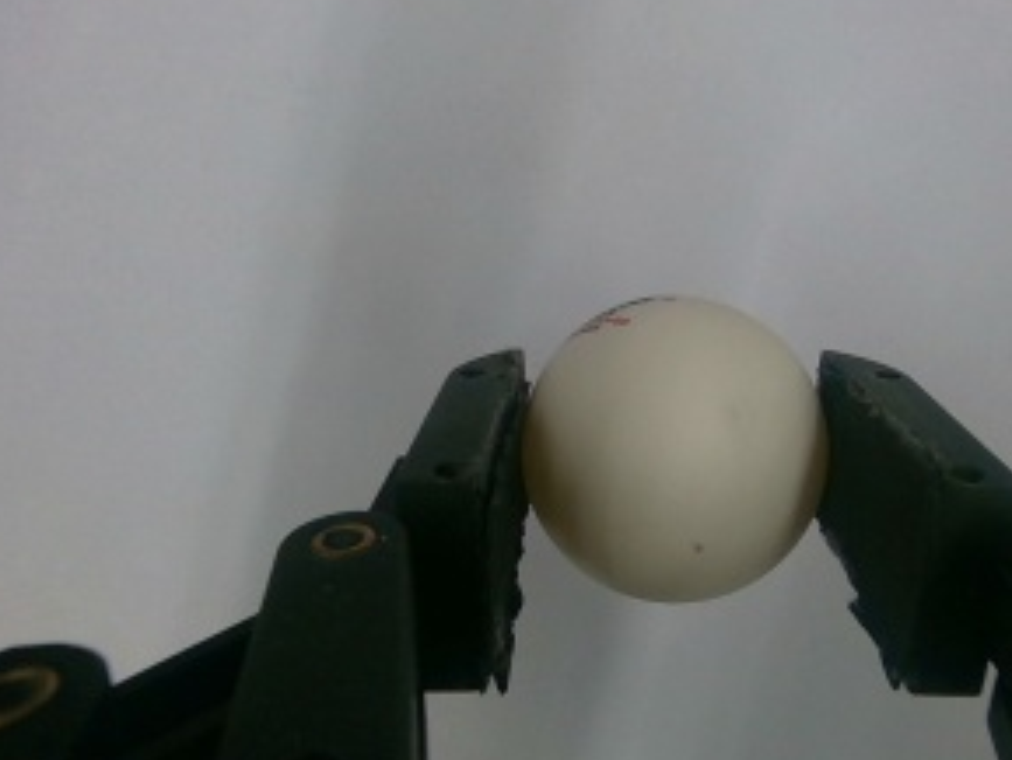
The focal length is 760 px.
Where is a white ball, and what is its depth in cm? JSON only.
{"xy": [674, 439], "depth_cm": 7.9}
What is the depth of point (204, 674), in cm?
6.2
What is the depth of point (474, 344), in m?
0.196
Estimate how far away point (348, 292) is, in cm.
20.1
